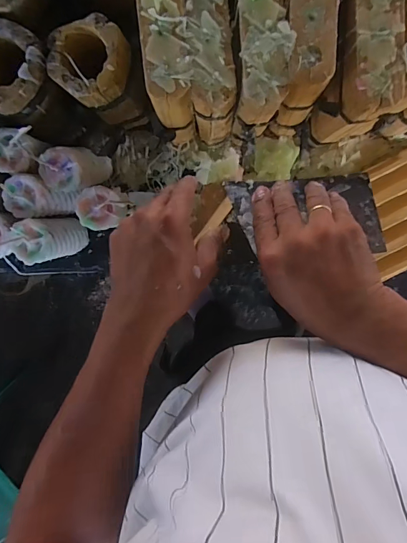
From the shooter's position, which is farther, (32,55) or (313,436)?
(32,55)

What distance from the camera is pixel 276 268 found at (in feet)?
1.03

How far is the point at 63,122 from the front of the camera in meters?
0.53

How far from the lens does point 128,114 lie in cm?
51.2

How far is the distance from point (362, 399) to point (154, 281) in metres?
0.17

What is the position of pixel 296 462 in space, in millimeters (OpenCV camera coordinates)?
(54, 111, 222)

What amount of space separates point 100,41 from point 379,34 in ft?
0.94

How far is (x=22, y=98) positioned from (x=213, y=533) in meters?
0.46

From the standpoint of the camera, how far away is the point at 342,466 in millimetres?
210

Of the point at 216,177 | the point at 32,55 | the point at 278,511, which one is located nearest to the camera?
the point at 278,511

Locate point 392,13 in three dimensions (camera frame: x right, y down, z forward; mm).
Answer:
(179, -244, 361)

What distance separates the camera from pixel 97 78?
0.42 metres

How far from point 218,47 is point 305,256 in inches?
8.92

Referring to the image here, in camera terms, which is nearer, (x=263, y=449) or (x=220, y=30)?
(x=263, y=449)

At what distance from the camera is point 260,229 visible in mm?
340

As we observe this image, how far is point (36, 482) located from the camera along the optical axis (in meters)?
0.32

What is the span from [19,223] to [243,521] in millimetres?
403

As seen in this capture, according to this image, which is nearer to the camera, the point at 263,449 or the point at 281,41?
the point at 263,449

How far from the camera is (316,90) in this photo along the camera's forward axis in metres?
0.38

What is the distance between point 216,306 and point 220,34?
3.388ft

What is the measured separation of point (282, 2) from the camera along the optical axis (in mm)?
365

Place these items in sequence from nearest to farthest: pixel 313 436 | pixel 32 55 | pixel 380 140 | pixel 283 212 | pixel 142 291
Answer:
pixel 313 436 < pixel 142 291 < pixel 283 212 < pixel 32 55 < pixel 380 140

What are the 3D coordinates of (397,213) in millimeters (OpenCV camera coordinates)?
(290, -87, 569)
